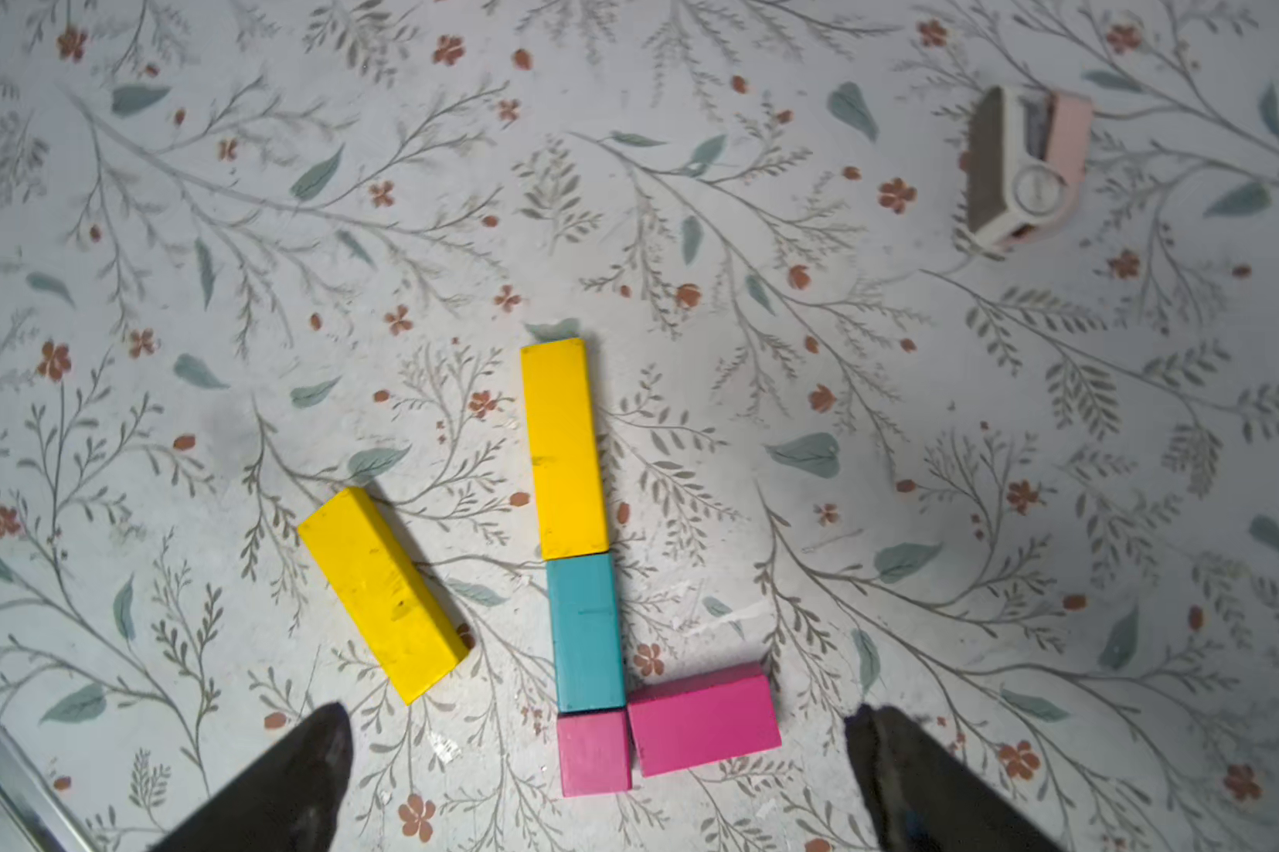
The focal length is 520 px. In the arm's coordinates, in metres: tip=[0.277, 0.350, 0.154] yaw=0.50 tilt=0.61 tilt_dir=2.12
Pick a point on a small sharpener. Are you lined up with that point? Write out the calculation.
Small sharpener: at (1024, 168)
Spot straight below the gripper: (627, 608)
Gap right in the picture ~ 0.169 m
Gap up in the picture ~ 0.179 m
Picture right, in the arm's axes = (cos(yaw), sin(yaw)) = (cos(0.50), sin(0.50)) = (0.878, 0.479)
Picture up, in the arm's axes = (-sin(yaw), cos(yaw)) = (-0.479, 0.878)
Move = gap right * picture right + gap up * picture up = 0.169 * (0.878, 0.479) + 0.179 * (-0.479, 0.878) = (0.063, 0.238) m
Target = tip + move = (0.277, 0.350) + (0.063, 0.238) = (0.340, 0.588) m
Length of the move = sqrt(0.063**2 + 0.238**2) = 0.246 m
Lined up (within 0.02 m)? 0.246 >= 0.02, so no
